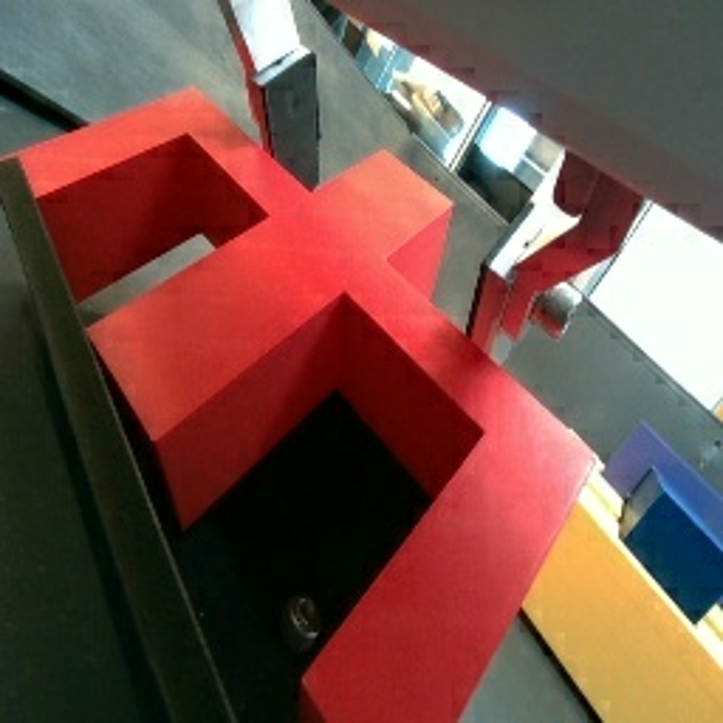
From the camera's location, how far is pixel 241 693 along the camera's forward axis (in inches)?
3.69

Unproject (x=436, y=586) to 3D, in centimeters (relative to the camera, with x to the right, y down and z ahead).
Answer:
(1.4, 2.9, 7.6)

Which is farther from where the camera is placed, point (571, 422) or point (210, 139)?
point (571, 422)

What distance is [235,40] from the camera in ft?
0.445

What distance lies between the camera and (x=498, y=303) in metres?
0.109

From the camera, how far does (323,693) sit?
0.066m

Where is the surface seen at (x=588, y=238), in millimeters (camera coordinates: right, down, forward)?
(48, -19, 90)

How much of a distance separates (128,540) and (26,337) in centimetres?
9.5

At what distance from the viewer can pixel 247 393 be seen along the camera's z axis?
0.098 metres

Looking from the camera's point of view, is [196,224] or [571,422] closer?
[196,224]

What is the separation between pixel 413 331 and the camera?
0.108 metres

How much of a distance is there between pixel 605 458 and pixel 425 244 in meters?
0.432

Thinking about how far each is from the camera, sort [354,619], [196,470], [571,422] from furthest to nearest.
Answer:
[571,422], [196,470], [354,619]

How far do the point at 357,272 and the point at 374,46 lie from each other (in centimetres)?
312.7

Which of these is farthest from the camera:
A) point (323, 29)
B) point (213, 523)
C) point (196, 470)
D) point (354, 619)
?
point (323, 29)

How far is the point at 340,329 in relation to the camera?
0.384 ft

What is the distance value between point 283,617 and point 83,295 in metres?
0.097

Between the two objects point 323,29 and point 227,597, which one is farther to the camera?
point 323,29

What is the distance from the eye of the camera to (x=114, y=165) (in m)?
0.130

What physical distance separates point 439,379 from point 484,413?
0.011 m

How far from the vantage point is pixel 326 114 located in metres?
0.455

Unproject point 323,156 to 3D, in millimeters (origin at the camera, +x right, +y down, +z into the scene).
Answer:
(-30, -155, 444)

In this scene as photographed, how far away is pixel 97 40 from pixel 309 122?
0.591 ft
